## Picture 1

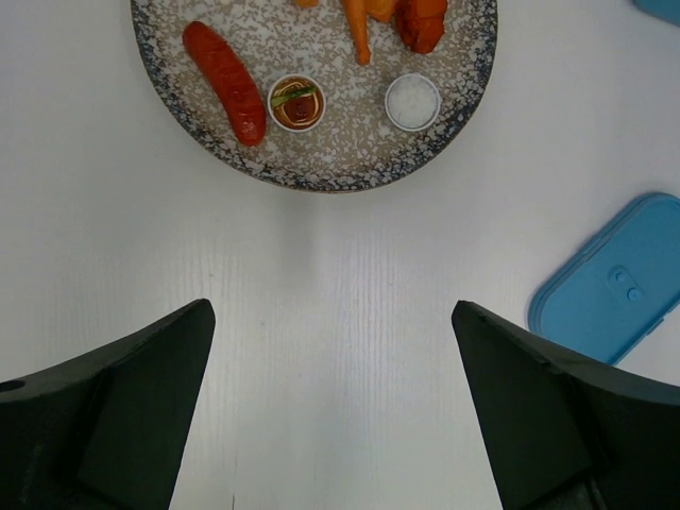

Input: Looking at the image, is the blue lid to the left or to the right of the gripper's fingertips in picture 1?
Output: right
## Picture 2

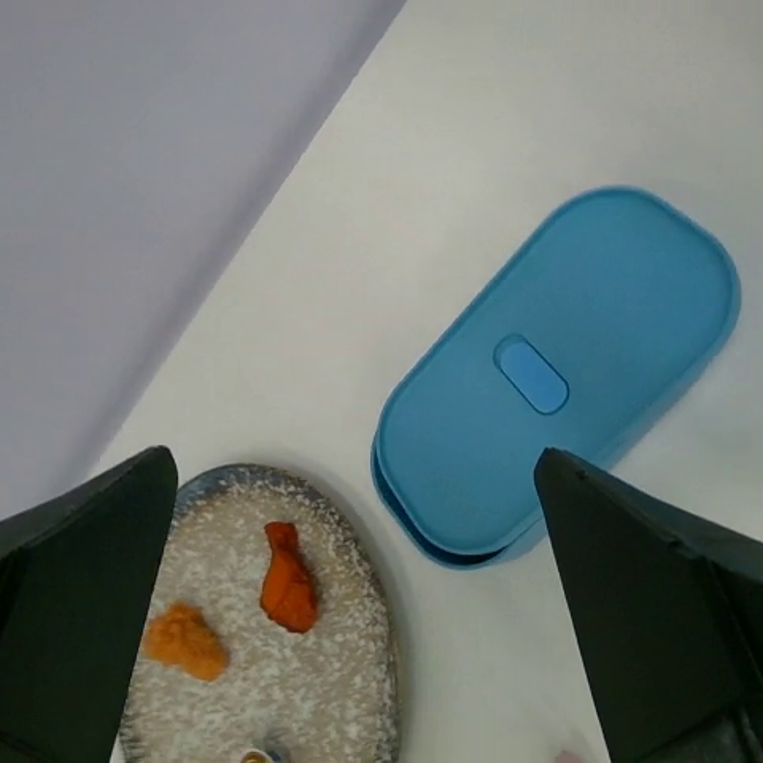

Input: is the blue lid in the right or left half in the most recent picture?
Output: right
